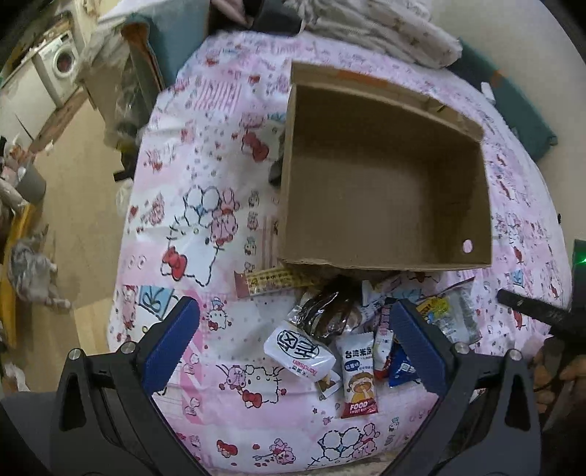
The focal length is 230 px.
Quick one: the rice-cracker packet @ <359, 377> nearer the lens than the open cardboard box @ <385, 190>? Yes.
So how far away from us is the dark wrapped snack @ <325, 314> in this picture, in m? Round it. I'd say 0.23 m.
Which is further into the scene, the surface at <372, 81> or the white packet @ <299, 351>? The surface at <372, 81>.
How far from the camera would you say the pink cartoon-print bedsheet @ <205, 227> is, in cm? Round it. The depth is 28 cm.
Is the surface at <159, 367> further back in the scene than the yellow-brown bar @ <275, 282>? No.
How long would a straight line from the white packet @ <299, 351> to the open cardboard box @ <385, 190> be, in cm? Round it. That's roughly 24 cm.
